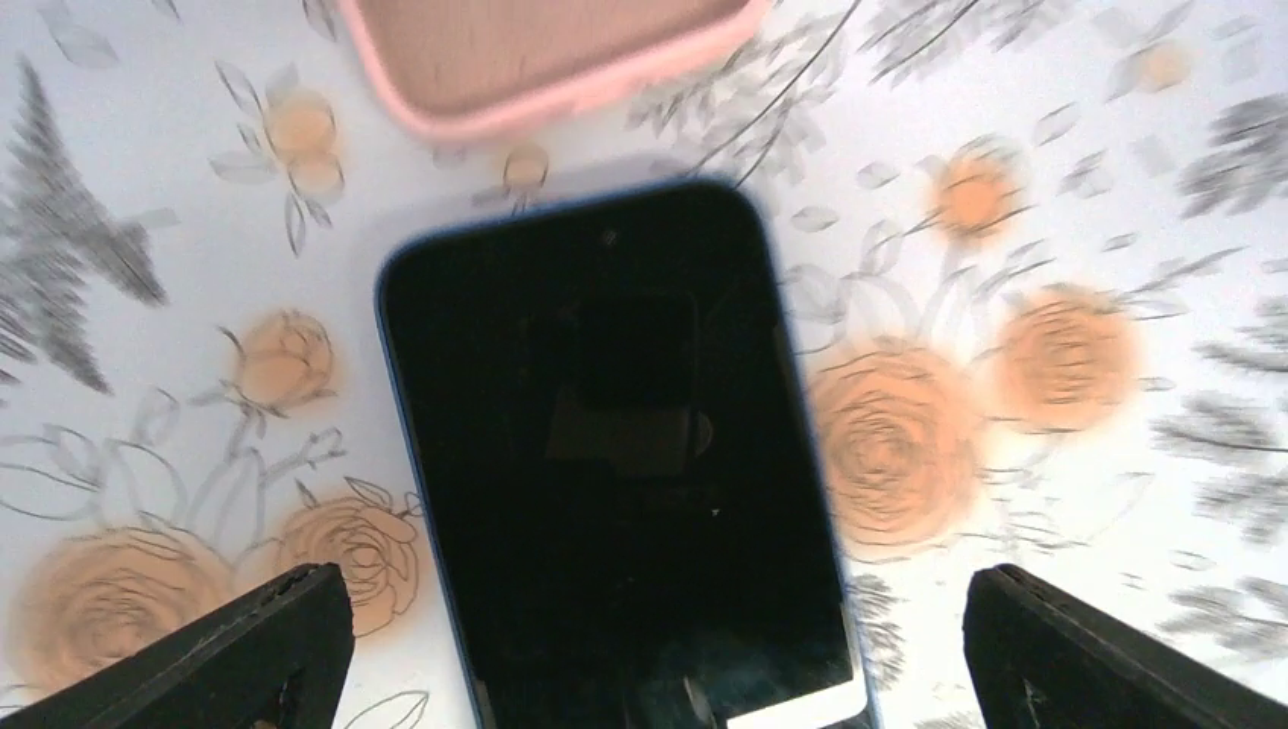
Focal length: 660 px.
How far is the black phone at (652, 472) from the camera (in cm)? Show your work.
Real size: about 7.1 cm
Edge pixels: (430, 522), (810, 437)
Size in the image = sqrt((810 - 430)^2 + (522 - 437)^2) = 389 px
Depth = focal length * real size / size in the image = 660 * 7.1 / 389 = 12.0 cm
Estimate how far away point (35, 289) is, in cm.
11.9
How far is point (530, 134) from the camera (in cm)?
12.6
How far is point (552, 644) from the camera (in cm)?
12.1
